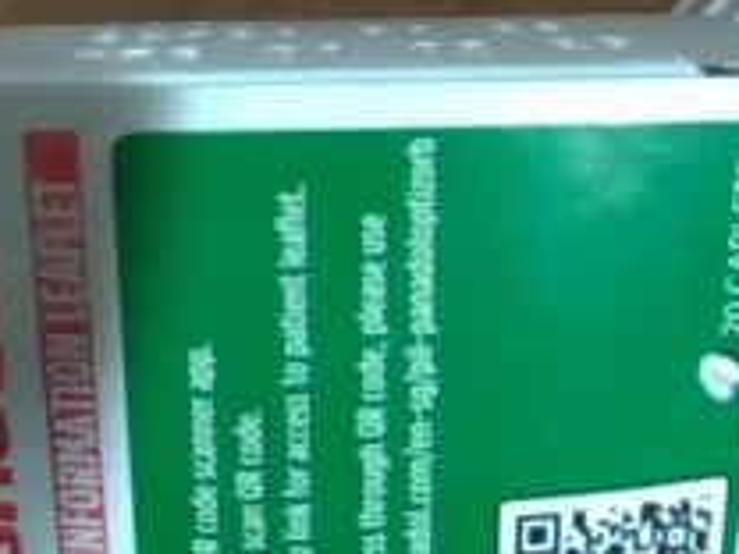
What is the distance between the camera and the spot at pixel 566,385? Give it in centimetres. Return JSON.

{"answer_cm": 6.1}

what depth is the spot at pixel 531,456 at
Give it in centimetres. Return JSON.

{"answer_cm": 6.2}

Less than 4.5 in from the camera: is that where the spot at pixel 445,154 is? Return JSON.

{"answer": true}

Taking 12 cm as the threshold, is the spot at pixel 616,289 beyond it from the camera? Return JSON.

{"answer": false}

